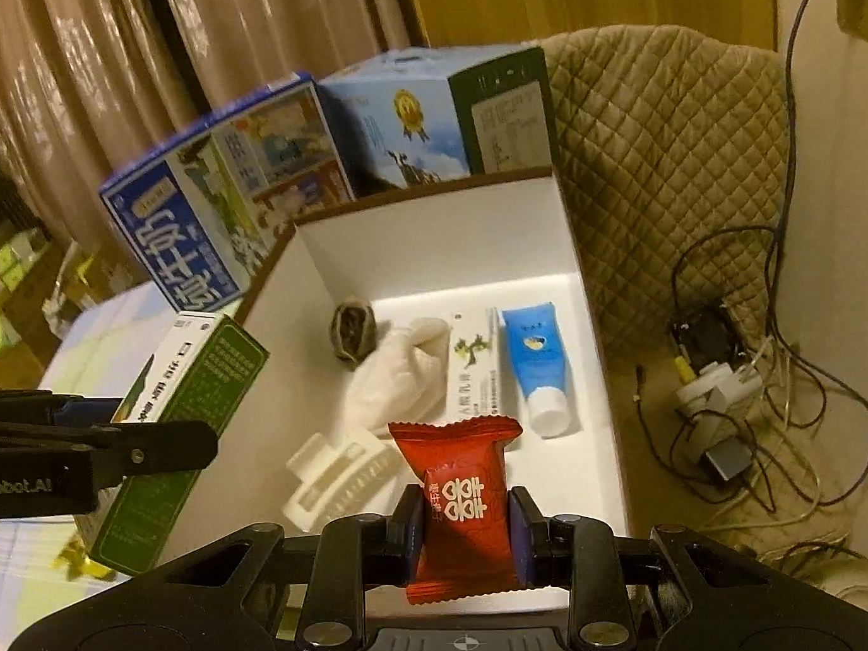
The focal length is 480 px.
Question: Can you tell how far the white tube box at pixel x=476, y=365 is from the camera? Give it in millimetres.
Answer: I'd estimate 359 mm.

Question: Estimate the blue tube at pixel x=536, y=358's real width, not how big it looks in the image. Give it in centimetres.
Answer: Roughly 4.3 cm.

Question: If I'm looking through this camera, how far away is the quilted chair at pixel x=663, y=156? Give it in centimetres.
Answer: Somewhere near 54.7 cm.

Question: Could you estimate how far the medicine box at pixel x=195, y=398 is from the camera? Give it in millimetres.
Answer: I'd estimate 167 mm.

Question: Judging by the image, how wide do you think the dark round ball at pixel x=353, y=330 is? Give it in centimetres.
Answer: The dark round ball at pixel x=353, y=330: about 4.2 cm.

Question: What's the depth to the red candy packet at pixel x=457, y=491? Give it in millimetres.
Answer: About 137 mm from the camera.

